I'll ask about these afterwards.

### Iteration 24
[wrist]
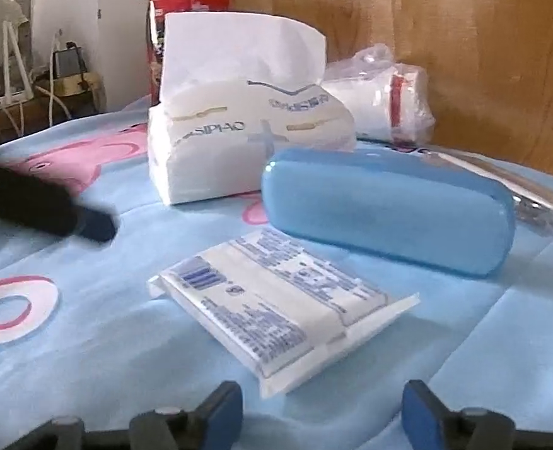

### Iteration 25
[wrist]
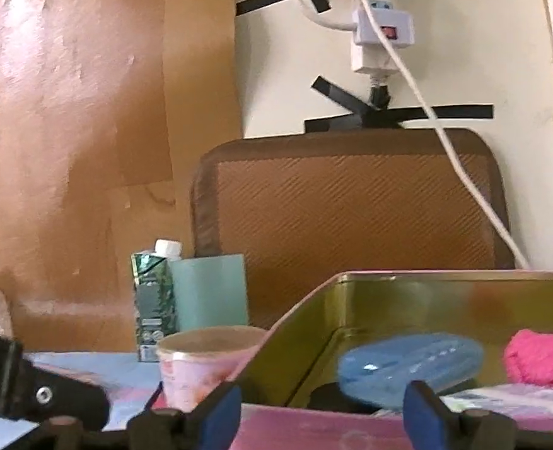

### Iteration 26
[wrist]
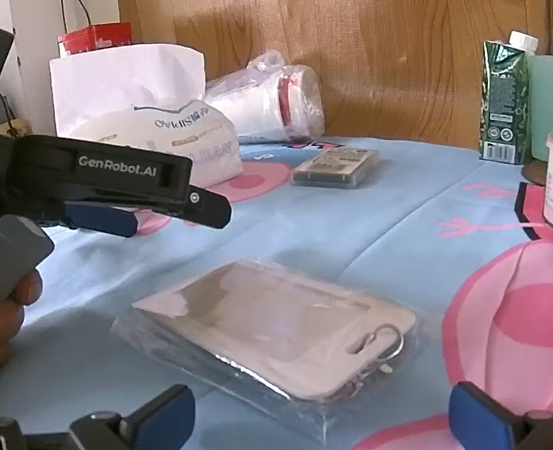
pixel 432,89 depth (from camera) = 52cm
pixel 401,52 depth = 52cm
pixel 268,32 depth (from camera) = 62cm
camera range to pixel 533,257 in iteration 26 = 22cm
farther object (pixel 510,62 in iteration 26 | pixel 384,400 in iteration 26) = Pixel 510,62 in iteration 26
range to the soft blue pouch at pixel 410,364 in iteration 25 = 26cm
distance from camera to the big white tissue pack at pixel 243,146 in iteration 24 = 34cm
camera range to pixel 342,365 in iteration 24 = 17cm
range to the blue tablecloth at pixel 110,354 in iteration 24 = 19cm
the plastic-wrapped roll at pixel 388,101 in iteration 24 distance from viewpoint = 47cm
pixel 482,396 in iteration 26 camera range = 11cm
